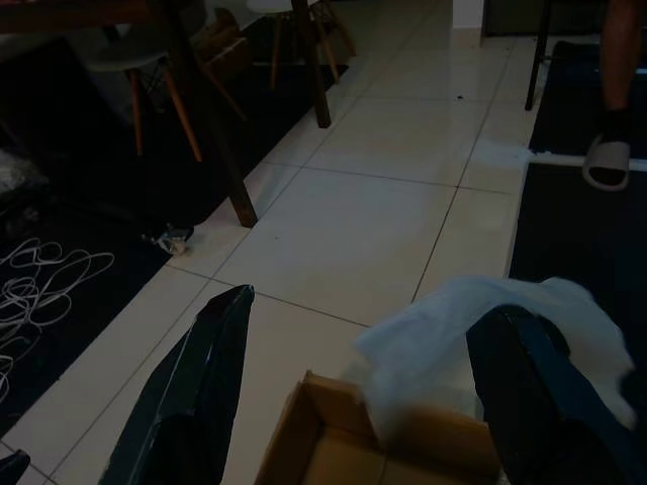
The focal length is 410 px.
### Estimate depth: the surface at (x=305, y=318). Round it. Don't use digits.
Ninety-seven centimetres

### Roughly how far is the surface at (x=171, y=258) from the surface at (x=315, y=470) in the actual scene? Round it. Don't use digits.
Seventy-five centimetres

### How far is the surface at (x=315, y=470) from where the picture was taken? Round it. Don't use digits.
Seventy-three centimetres

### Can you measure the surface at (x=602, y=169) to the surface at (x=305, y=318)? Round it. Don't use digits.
Eighty-six centimetres

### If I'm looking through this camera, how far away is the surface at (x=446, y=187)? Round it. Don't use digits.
One hundred eighteen centimetres

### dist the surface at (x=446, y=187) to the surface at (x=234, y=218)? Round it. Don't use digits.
Sixty-five centimetres

